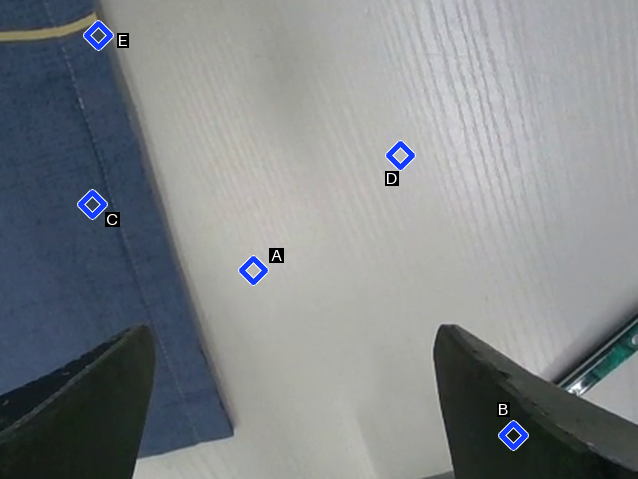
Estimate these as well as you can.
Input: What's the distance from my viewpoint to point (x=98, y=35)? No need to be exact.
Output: approx. 248 millimetres
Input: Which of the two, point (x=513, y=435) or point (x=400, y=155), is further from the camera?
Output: point (x=400, y=155)
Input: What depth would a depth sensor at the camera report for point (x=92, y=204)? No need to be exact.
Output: approx. 280 millimetres
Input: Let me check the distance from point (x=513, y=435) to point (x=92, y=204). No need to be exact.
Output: approx. 235 millimetres
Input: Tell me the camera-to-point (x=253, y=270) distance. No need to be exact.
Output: approx. 299 millimetres
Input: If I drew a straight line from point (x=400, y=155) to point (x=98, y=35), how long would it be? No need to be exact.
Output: approx. 139 millimetres
